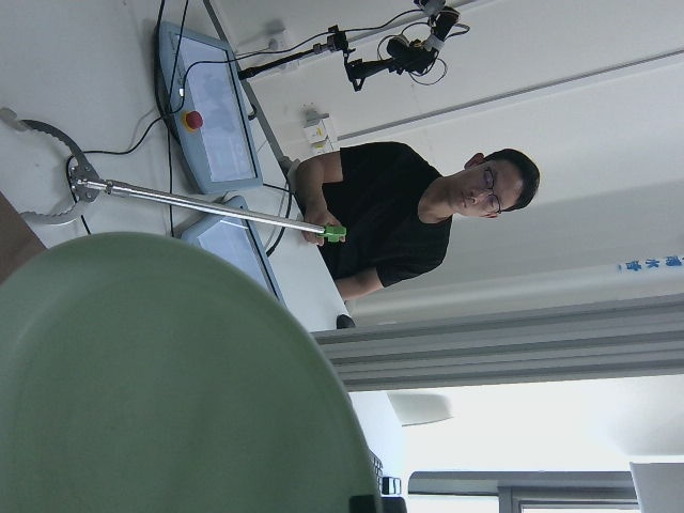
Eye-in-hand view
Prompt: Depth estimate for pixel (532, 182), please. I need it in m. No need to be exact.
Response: 1.5 meters, roughly.

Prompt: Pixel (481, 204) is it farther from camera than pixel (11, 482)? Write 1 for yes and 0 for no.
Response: 1

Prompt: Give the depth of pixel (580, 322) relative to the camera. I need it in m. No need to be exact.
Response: It's 0.4 meters away.

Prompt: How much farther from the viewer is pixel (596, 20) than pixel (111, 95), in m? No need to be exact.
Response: Looks like 1.2 meters.

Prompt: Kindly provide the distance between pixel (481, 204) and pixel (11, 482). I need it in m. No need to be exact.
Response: That's roughly 1.4 meters.

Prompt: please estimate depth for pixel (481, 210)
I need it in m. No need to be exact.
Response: It's 1.5 meters away.

